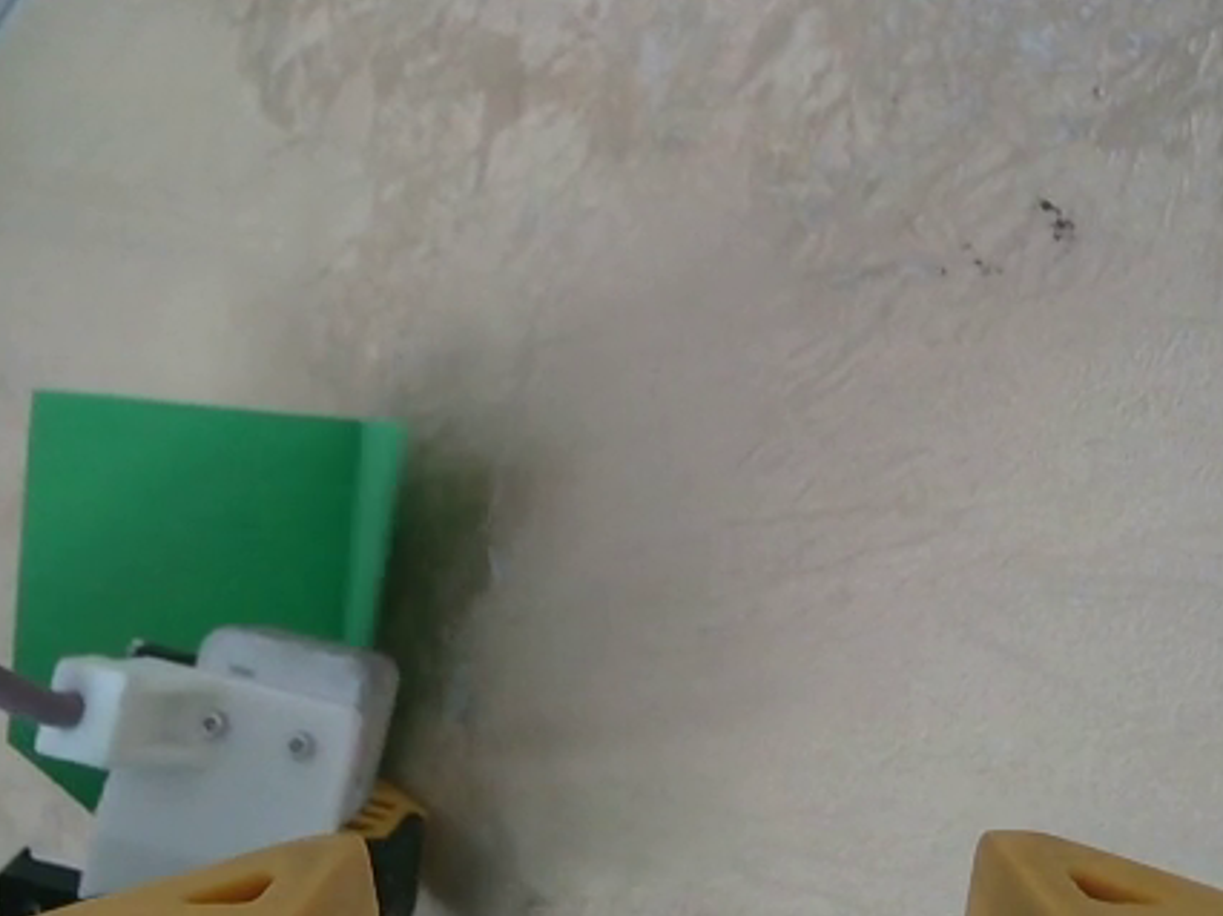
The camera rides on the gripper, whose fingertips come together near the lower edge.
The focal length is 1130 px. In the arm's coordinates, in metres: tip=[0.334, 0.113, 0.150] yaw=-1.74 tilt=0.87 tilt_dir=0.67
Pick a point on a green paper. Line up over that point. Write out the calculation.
Green paper: pixel (185, 549)
Where the gripper would land: (1207, 712)
Error right in the image ≈ -0.241 m
Error up in the image ≈ 0.030 m
Image right, in the arm's axes = (cos(yaw), sin(yaw)) = (cos(-1.74), sin(-1.74)) = (-0.168, -0.986)
Image up, in the arm's axes = (-sin(yaw), cos(yaw)) = (0.986, -0.168)
Move = error right × image right + error up × image up = -0.241 × (-0.168, -0.986) + 0.030 × (0.986, -0.168) = (0.070, 0.233) m
New position = tip + move = (0.334, 0.113) + (0.070, 0.233) = (0.404, 0.346) m
Distance to move = √(0.070² + 0.233²) = 0.243 m
Already lined up (within 0.02 m)? 0.243 ≥ 0.02, so no
